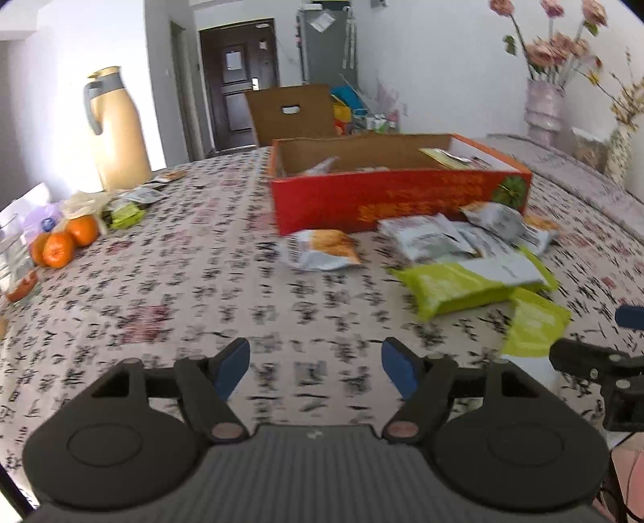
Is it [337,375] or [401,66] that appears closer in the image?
[337,375]

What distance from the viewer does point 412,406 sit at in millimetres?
68

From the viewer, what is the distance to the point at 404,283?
247 mm

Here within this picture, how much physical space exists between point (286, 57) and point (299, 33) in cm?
163.4

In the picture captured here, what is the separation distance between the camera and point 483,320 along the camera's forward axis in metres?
0.20

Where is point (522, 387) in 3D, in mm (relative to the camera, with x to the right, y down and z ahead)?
(62, 36, 71)

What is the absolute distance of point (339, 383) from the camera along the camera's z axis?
0.17 m

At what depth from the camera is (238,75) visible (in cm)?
384.7

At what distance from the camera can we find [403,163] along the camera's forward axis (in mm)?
505

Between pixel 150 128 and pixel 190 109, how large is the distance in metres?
1.36

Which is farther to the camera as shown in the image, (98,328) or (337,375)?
(98,328)

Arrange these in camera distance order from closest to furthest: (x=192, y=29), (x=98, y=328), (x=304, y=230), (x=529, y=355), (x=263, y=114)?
(x=529, y=355) → (x=98, y=328) → (x=304, y=230) → (x=263, y=114) → (x=192, y=29)

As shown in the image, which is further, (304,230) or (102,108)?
(102,108)

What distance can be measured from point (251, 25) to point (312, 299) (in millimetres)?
4989

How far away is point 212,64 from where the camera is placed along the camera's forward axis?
3.66 meters

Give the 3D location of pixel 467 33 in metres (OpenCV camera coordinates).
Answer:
(0.699, -1.088, 0.934)

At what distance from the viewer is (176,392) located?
8.6cm

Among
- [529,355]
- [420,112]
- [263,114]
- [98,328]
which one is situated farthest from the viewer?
[420,112]

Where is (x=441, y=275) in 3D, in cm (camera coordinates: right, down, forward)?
(9.5, 0.5, 21.6)

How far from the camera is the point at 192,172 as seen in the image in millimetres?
627

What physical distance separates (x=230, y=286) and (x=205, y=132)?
4.36 m

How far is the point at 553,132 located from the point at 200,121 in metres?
4.15

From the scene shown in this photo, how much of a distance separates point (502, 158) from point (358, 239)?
258mm
